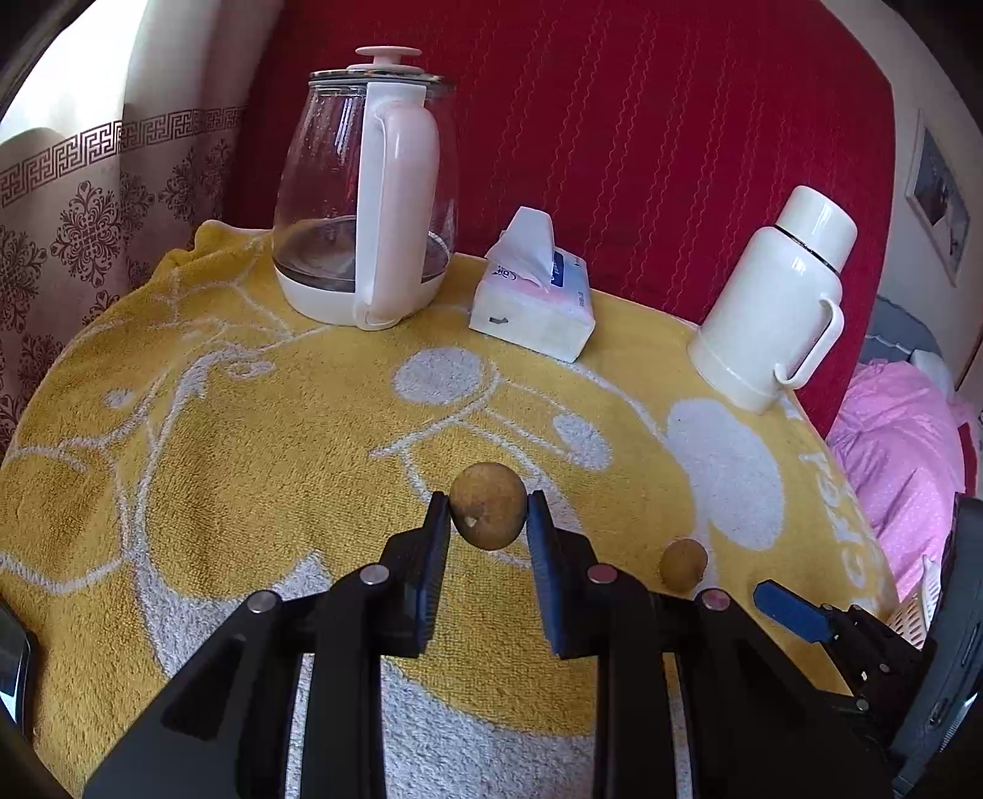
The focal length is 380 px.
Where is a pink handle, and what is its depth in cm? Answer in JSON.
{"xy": [411, 137], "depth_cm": 14.3}
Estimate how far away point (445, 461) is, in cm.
19.0
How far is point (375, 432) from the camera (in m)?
0.19
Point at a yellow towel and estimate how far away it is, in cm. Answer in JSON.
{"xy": [213, 445], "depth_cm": 15.4}
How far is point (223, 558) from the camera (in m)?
0.12
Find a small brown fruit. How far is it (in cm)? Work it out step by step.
Location: (486, 492)
Edges: (487, 462), (487, 550)
Apparent size = 550 - 462 = 88 px
Physical size ≈ 2.8 cm
Distance from the camera = focal length · physical size / apparent size = 380 · 2.8 / 88 = 12.1 cm
